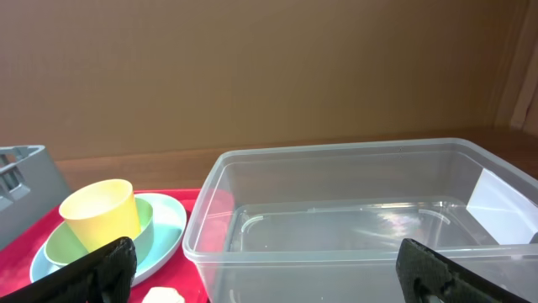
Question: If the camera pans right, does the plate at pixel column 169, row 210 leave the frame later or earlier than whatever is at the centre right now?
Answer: Earlier

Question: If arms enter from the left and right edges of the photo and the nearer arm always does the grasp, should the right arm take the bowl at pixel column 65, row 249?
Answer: No

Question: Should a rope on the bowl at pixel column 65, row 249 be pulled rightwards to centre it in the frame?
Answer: Yes

